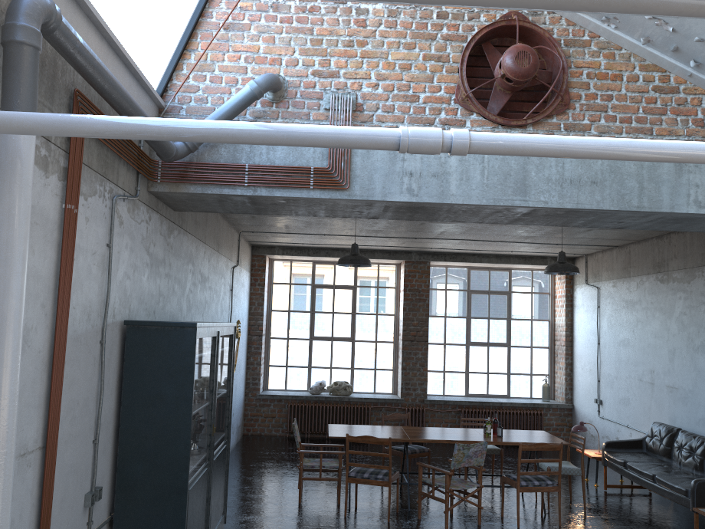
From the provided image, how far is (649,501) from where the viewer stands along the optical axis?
9.58 meters

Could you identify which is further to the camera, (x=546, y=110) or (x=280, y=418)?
(x=280, y=418)

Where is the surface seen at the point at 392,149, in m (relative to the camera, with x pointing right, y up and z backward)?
(0.17, 0.48, -2.83)

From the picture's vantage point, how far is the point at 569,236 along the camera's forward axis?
37.0 ft

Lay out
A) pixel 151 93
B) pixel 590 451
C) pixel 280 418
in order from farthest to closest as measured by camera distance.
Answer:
pixel 280 418
pixel 590 451
pixel 151 93

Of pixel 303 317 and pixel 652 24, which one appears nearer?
pixel 652 24

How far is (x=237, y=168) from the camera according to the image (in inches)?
236

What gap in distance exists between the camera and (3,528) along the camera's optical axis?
2.87 metres

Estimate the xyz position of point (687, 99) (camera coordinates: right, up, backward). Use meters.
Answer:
(3.12, 1.53, -6.31)

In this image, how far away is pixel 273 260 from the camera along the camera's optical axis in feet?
49.3

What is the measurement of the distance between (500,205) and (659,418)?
20.9 ft

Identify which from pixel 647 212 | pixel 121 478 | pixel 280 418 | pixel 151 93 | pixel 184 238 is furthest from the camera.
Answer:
pixel 280 418

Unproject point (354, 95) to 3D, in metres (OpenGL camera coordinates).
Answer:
(0.02, 1.54, -6.16)

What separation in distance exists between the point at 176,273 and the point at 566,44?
14.8 feet

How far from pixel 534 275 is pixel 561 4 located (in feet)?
46.6

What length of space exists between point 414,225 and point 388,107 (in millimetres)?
4516

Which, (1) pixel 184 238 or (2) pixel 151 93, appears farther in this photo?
(1) pixel 184 238

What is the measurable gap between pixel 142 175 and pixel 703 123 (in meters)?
5.10

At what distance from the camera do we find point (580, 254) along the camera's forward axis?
541 inches

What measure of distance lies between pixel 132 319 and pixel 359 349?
31.6ft

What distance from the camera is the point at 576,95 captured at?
6.27 metres

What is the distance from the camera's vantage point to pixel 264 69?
6.18 m

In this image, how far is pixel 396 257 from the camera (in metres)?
14.3
